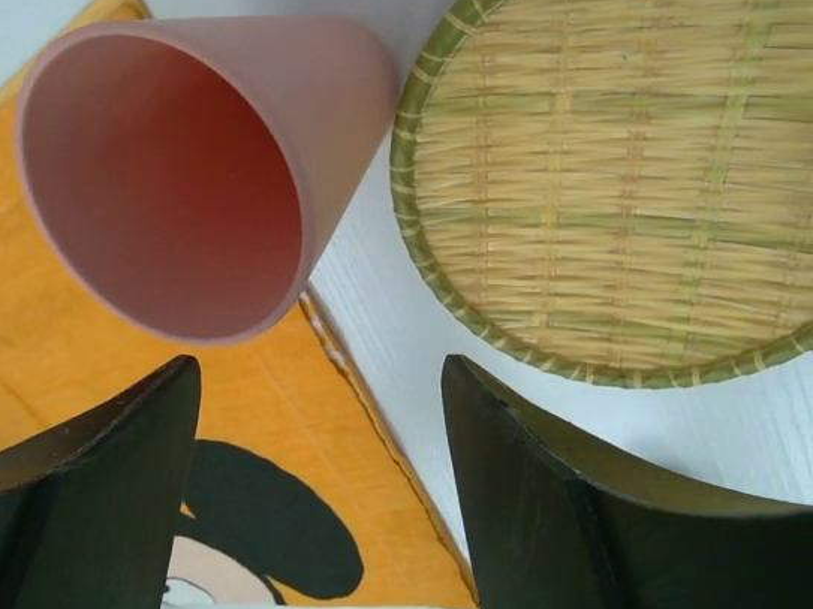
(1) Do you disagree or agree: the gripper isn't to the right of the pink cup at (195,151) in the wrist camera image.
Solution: disagree
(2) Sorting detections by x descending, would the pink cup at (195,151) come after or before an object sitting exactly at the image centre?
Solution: after
